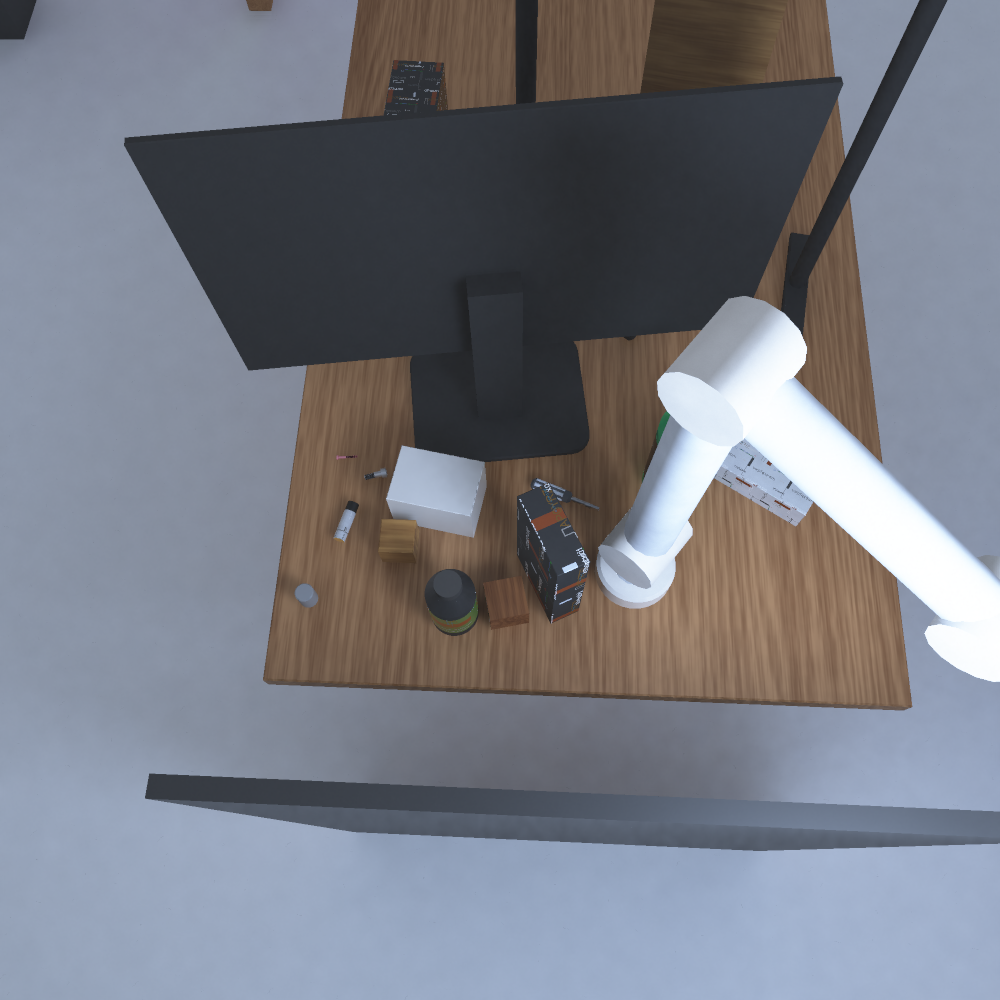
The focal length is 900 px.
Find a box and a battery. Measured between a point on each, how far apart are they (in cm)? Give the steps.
Box: pixel (437, 490), depth ≈ 103.7 cm
Battery: pixel (346, 521), depth ≈ 109.0 cm
Offset in the image plane ≈ 11.9 cm
Depth offset = 109.0 − 103.7 = 5.3 cm
Total distance = √(offset in the image plane² + depth offset²) = √(11.9² + 5.3²) = 13.0 cm
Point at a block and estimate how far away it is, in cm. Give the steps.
Pixel: (398, 541)
Opposite edges: (397, 562), (400, 519)
Size in the image = √((400 − 397)² + (562 − 519)²) = 43 px
Physical size ≈ 5.1 cm
Distance = focal length × physical size / size in the image = 900 × 5.1 / 43 = 106.7 cm
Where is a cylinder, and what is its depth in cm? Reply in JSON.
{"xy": [306, 595], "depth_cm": 104.0}
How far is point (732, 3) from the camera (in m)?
0.840
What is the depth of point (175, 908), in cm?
165.8
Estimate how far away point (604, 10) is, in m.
1.412
